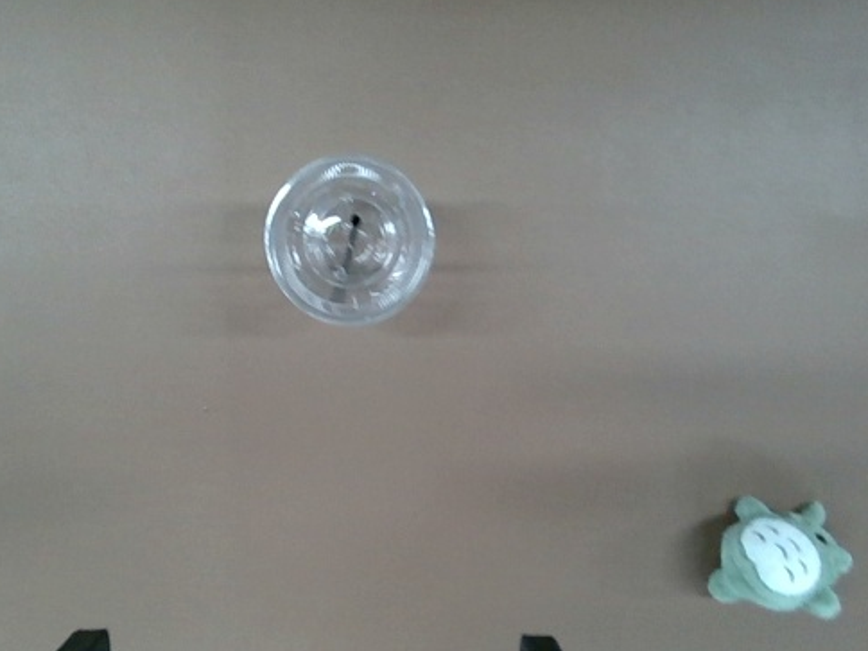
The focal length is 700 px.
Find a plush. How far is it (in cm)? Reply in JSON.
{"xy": [784, 562], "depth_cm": 54.1}
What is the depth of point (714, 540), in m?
0.606
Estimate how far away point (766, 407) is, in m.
0.579
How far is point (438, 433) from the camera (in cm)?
58.4
